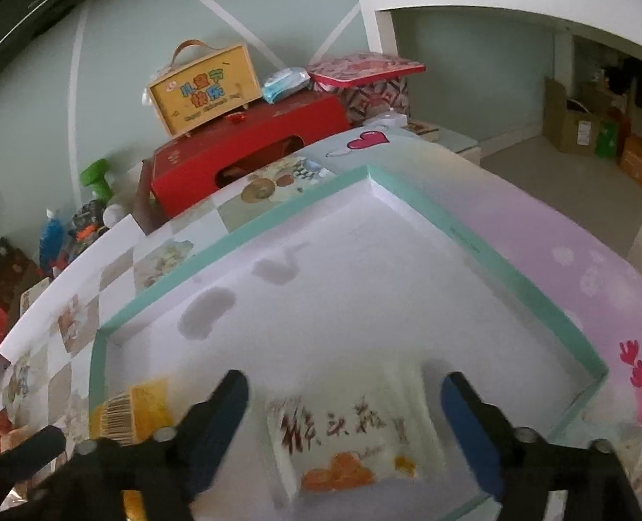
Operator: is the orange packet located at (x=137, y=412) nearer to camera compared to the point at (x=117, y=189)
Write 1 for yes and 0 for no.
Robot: 1
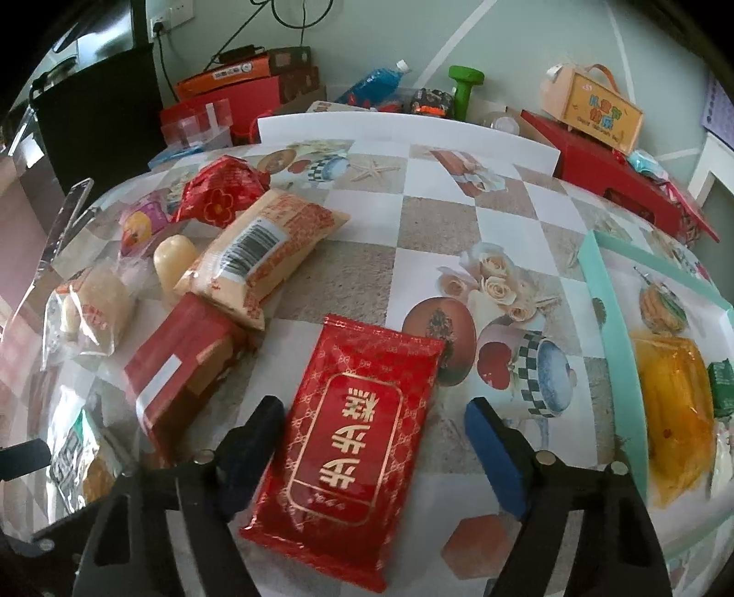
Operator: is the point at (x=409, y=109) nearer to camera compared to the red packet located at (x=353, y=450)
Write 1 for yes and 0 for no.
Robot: 0
